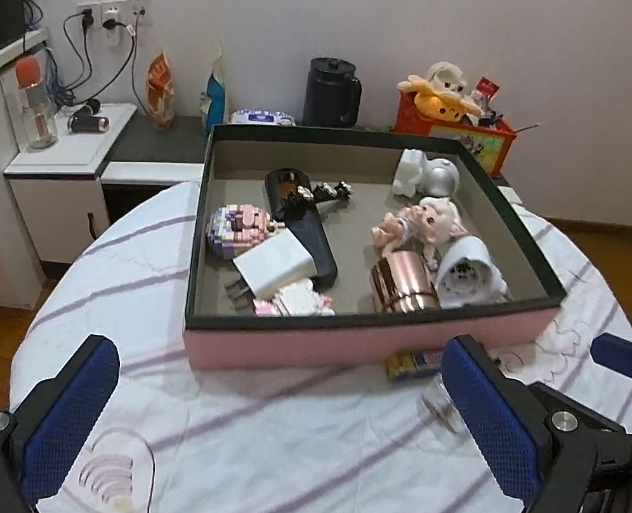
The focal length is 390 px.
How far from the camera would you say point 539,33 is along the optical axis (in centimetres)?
100.1

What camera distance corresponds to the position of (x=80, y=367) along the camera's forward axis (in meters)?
0.09

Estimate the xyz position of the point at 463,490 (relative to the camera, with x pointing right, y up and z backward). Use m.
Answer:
(0.097, -0.150, -0.205)

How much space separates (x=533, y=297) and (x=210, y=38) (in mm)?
1061

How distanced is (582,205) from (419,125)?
118.1 centimetres

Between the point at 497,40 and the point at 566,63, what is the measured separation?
334 millimetres

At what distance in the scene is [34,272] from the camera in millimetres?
989

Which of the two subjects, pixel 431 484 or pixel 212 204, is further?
pixel 212 204

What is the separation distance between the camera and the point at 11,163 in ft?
2.60

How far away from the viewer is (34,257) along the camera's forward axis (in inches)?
38.80

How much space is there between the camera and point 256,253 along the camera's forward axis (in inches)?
11.29

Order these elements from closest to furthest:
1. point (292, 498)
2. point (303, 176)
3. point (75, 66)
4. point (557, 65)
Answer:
point (292, 498) < point (303, 176) < point (75, 66) < point (557, 65)

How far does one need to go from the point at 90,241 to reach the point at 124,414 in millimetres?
944

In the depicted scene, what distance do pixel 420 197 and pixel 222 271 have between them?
0.23m

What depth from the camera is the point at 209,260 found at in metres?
0.31

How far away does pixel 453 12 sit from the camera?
96.5 centimetres

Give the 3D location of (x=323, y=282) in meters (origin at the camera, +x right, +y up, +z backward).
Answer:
(0.006, -0.020, -0.301)

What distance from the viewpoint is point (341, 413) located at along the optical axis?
0.24 metres

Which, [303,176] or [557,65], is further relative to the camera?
[557,65]

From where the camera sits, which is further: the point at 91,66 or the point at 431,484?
the point at 91,66

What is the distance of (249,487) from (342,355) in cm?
10.3

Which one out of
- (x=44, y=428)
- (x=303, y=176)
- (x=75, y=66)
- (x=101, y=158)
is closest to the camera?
(x=44, y=428)

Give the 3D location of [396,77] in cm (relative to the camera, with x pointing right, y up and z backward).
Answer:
(26.1, 55.0, -111.3)
